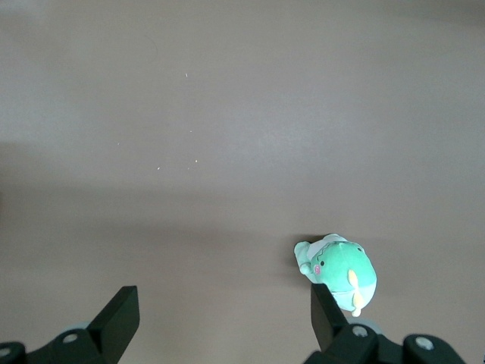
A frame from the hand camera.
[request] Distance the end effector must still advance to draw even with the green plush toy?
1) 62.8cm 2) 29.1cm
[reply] 2) 29.1cm
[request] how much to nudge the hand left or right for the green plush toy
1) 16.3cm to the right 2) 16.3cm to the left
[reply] 1) 16.3cm to the right
